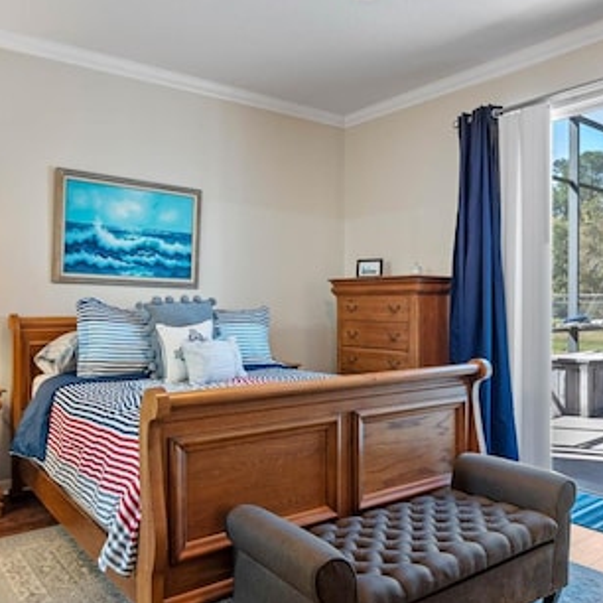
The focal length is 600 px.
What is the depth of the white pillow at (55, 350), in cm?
337.3
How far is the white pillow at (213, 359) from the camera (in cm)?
313.3
